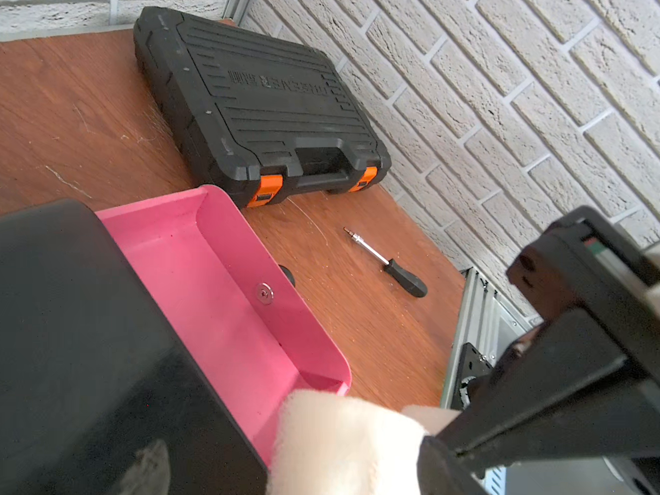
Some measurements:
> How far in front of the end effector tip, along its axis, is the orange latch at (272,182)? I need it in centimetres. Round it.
Along the gripper's pointing direction, the orange latch at (272,182) lies ahead of the fingertips by 35 centimeters.
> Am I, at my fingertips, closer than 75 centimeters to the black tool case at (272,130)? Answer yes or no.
yes
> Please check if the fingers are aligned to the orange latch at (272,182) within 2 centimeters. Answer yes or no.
no
